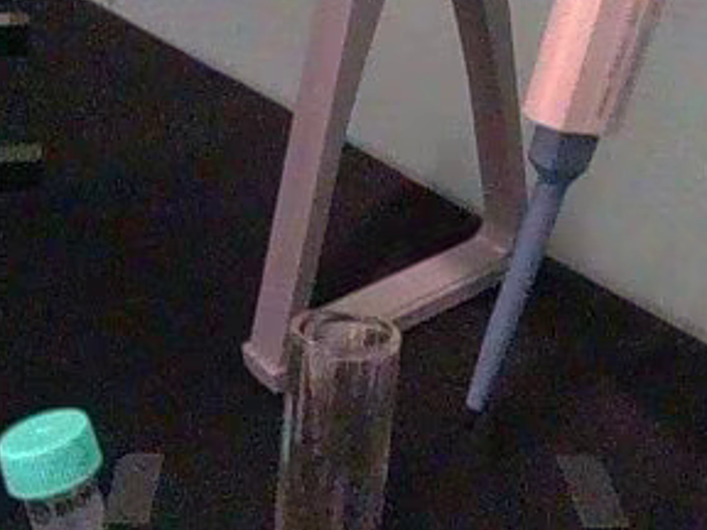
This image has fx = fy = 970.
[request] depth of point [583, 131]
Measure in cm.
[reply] 25.9 centimetres
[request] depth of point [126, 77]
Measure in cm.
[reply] 70.7 centimetres
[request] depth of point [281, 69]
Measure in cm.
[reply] 66.0 centimetres
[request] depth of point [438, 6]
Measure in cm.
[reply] 51.8 centimetres
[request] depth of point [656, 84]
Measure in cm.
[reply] 42.5 centimetres
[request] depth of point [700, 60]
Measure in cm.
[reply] 40.4 centimetres
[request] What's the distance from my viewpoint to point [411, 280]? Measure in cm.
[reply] 46.6 centimetres
